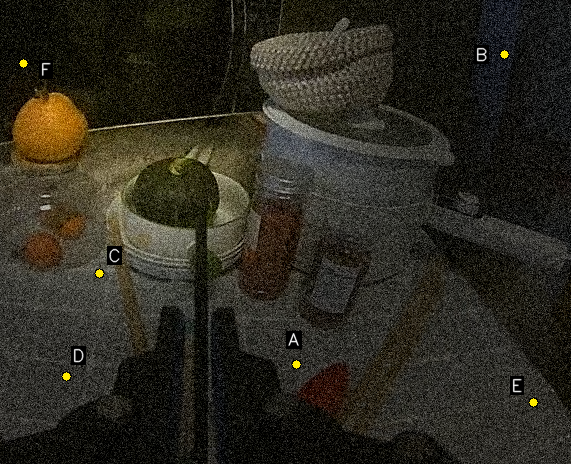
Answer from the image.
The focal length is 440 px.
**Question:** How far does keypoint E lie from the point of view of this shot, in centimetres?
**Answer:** 39.2 centimetres

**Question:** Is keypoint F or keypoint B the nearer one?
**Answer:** keypoint F

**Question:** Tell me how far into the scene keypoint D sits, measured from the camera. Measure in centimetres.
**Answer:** 32.7 centimetres

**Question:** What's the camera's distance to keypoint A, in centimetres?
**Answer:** 40.6 centimetres

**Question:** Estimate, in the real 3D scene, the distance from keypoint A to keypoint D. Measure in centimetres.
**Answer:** 21.1 centimetres

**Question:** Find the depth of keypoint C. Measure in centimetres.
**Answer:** 45.7 centimetres

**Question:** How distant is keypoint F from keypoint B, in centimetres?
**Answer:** 64.9 centimetres

